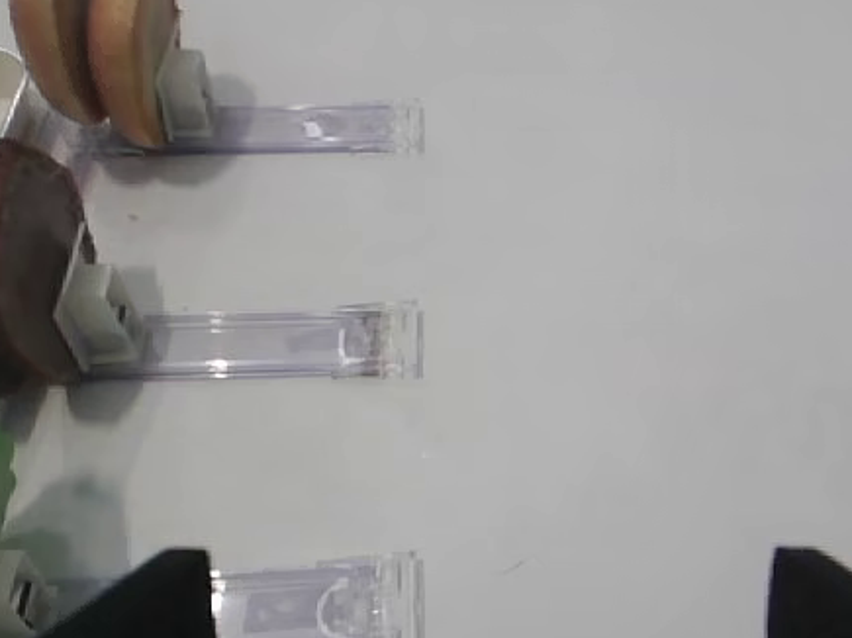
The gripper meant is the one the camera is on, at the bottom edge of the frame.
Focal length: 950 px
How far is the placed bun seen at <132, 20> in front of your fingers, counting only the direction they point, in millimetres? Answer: about 344 mm
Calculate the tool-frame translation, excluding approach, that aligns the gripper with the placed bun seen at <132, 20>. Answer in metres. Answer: left 0.153 m, up 0.072 m
